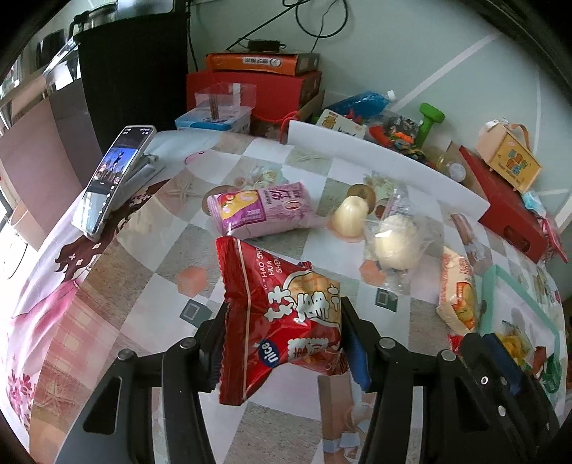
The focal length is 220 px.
the surface at 296,349 or the surface at 185,220 farther away = The surface at 185,220.
the surface at 468,292 or the surface at 407,195 farther away = The surface at 407,195.
the surface at 247,212 or the surface at 288,116 farther away = The surface at 288,116.
